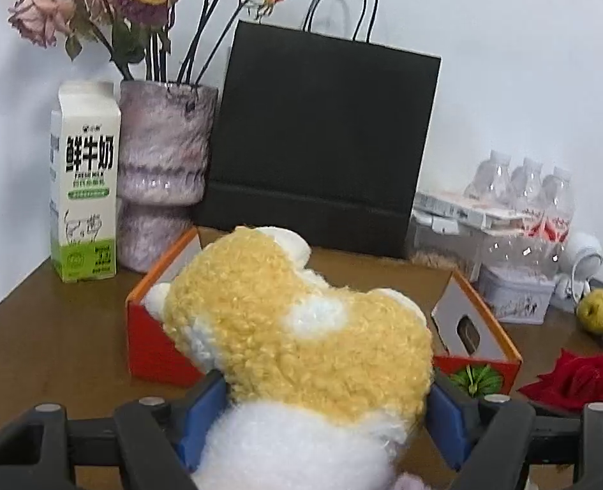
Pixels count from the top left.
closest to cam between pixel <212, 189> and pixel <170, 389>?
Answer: pixel <170, 389>
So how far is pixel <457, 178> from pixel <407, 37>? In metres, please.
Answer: about 0.227 meters
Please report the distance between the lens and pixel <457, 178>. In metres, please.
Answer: about 0.700 meters
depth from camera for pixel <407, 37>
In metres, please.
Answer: about 0.631 meters
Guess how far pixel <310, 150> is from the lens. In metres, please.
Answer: about 0.562 meters
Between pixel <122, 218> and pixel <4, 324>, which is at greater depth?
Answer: pixel <122, 218>
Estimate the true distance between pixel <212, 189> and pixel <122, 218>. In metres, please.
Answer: about 0.127 meters
